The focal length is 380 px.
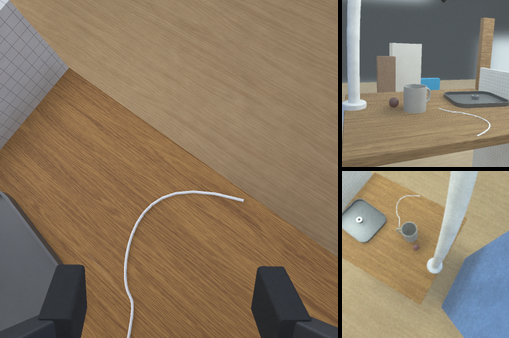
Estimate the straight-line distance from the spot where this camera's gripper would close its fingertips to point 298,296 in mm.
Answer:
47

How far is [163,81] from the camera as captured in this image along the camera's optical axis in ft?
4.63

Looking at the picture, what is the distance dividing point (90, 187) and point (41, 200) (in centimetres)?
8.5

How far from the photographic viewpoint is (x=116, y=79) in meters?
1.46

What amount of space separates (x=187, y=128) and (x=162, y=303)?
2.936 feet

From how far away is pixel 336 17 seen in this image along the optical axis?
133.2cm

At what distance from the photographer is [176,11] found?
1.49 meters

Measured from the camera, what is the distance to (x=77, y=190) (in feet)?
1.91

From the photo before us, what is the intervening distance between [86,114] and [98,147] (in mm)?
66

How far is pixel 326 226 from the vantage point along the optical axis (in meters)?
1.15

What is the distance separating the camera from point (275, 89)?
1.31 m

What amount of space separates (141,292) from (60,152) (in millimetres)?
258

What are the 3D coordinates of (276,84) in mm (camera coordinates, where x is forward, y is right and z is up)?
(1310, 373, 291)

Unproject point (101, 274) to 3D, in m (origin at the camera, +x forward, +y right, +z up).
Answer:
(0.536, -0.098, -0.152)

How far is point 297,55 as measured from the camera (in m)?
1.32

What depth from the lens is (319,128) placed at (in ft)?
4.06

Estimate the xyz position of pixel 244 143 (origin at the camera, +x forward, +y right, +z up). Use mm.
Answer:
(1277, 256, 86)

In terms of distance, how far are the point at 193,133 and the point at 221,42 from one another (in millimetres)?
369

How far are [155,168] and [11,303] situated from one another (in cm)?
29.3
